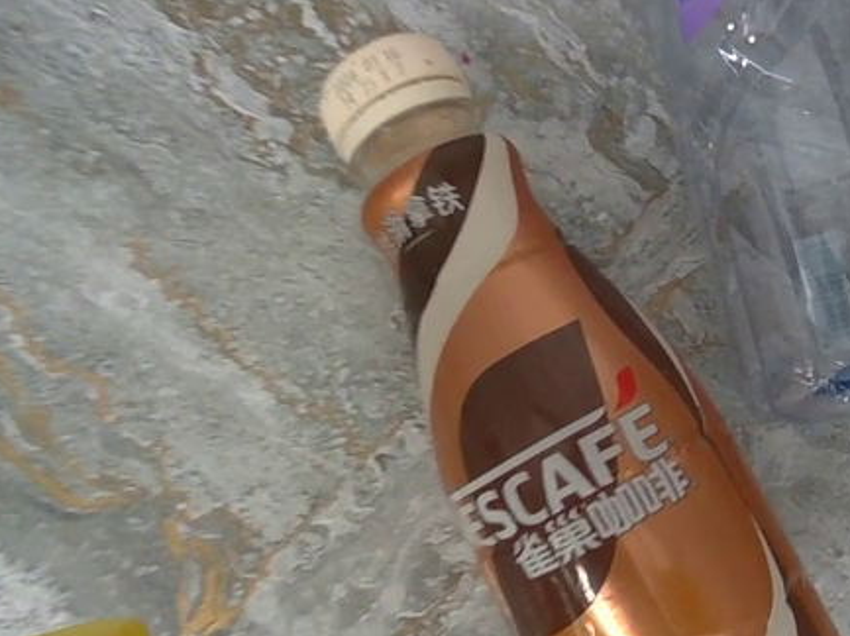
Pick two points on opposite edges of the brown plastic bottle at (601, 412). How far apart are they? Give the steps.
Real size ≈ 5.0 cm
Opposite edges: (448, 489), (685, 371)
Size in pixels = √((685 − 448)² + (489 − 371)²) = 265 px
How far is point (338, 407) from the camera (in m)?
0.183
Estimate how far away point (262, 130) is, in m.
0.183
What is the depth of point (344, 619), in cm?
18.2
